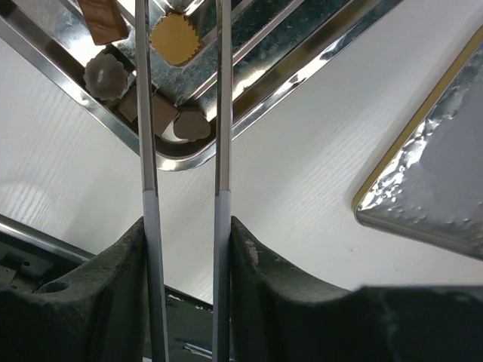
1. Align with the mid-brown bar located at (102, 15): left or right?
left
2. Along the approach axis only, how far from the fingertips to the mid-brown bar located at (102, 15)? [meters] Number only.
0.120
